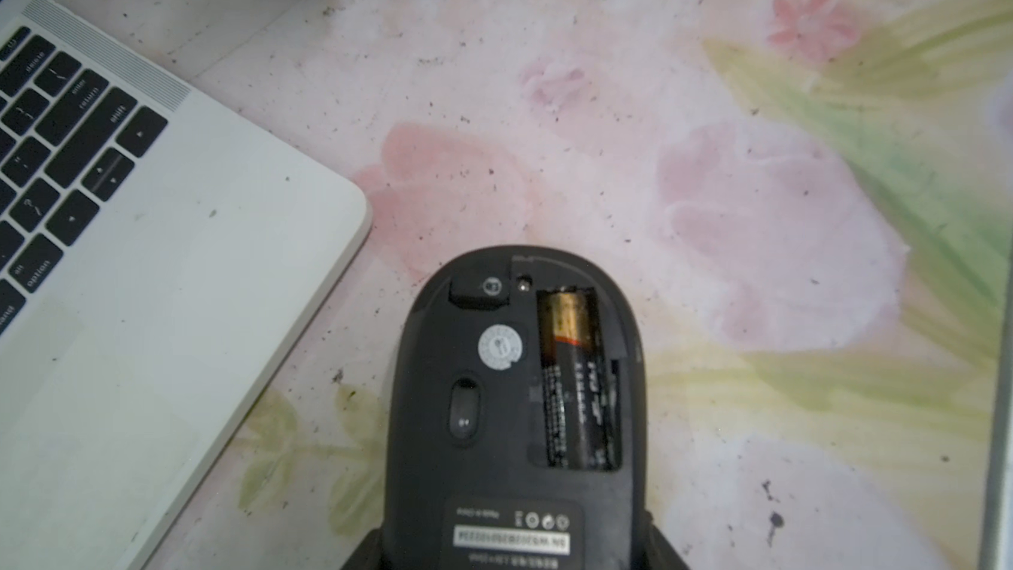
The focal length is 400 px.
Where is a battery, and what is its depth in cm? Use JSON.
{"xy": [571, 383], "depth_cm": 9.2}
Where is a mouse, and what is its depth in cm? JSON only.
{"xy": [491, 468], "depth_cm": 8.4}
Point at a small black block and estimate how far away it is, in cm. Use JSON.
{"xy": [480, 287], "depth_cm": 9.9}
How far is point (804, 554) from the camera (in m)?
0.102
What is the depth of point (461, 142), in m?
0.144
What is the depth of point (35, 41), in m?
0.170
